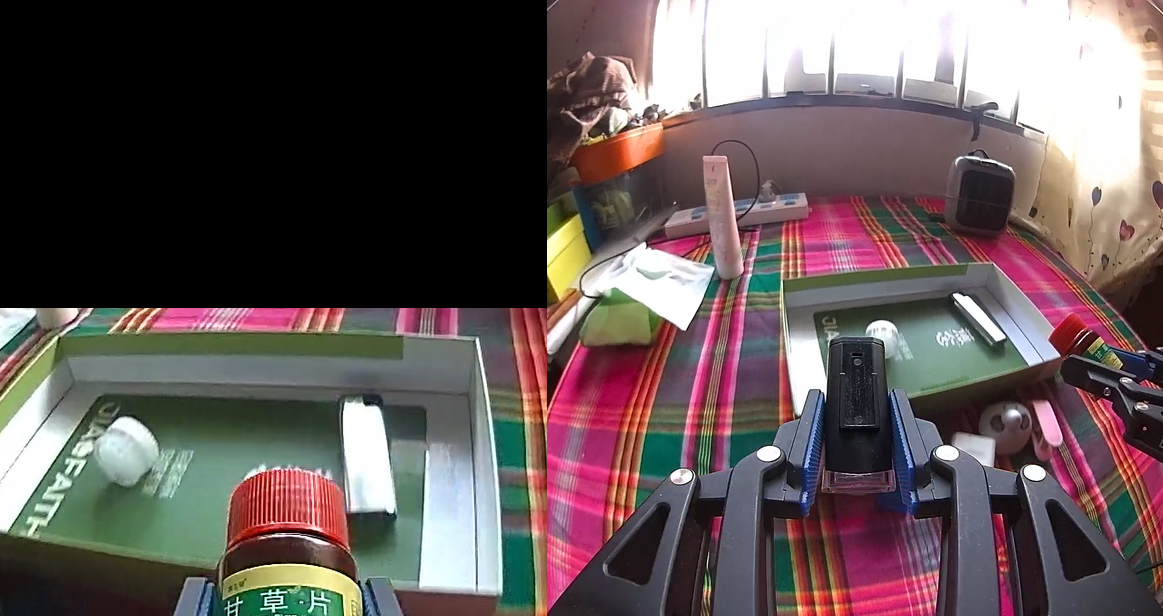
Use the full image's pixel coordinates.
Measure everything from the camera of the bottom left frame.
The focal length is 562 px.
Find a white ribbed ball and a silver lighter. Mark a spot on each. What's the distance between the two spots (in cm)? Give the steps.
White ribbed ball: pixel (126, 451), depth ~ 24.8 cm
Silver lighter: pixel (366, 468), depth ~ 23.9 cm
Difference across the image ~ 10.7 cm
Depth difference = 24.8 - 23.9 = 0.9 cm
Total distance = sqrt(difference across the image**2 + depth difference**2) = sqrt(10.7**2 + 0.9**2) = 10.7 cm
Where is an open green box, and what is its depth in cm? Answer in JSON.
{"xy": [452, 472], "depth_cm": 24.6}
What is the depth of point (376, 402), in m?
0.272
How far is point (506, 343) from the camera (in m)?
0.324
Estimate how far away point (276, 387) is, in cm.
30.3
